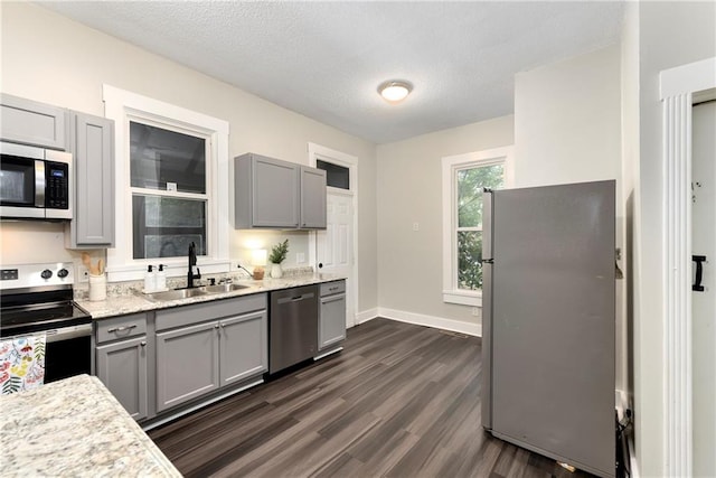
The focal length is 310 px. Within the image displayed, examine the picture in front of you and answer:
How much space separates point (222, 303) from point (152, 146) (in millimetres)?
1555

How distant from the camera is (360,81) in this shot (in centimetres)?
312

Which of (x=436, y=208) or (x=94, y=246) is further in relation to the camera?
(x=436, y=208)

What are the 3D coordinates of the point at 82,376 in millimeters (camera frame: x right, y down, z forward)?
(-866, 432, 974)

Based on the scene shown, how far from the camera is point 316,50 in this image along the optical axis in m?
2.62

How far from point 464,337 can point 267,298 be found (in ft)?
8.82

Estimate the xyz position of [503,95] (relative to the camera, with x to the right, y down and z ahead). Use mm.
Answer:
(1608, -1577, 3414)

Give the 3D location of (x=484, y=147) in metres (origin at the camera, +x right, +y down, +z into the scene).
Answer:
(1.69, -1.22, 4.13)

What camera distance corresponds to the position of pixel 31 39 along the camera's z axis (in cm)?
209

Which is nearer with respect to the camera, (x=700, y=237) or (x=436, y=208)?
(x=700, y=237)

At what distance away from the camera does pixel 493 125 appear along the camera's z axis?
405 cm

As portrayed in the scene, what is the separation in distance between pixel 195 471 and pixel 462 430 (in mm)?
1752

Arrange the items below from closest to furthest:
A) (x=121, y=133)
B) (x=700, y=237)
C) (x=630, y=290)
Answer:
1. (x=700, y=237)
2. (x=630, y=290)
3. (x=121, y=133)

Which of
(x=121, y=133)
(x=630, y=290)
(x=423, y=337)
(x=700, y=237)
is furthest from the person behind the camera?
(x=423, y=337)

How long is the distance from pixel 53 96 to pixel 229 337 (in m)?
2.14

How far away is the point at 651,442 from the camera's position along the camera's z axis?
1.52 metres

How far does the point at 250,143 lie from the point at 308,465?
299cm

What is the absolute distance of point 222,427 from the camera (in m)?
2.24

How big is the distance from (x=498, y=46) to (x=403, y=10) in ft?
3.11

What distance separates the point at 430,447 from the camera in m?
2.05

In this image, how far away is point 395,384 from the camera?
2.88 meters

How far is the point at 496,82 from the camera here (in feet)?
10.3

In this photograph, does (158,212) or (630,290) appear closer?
(630,290)
